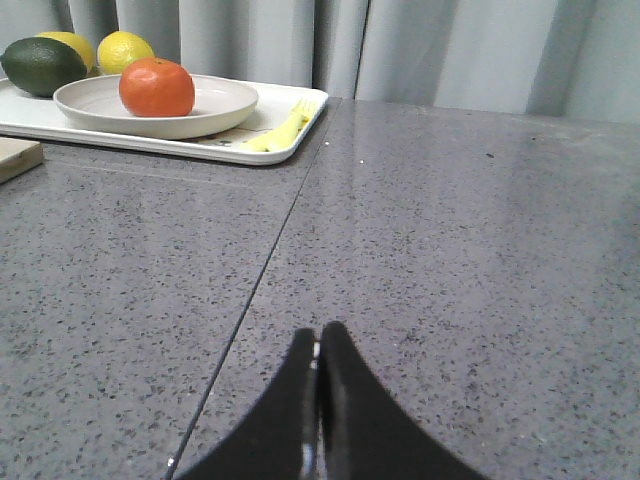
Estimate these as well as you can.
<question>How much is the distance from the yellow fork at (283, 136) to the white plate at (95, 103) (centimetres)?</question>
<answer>Close to 22.6 centimetres.</answer>
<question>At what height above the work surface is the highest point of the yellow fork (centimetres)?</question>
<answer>Its top is 1.5 centimetres up.</answer>
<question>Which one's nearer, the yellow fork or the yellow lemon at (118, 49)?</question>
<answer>The yellow fork is in front.</answer>
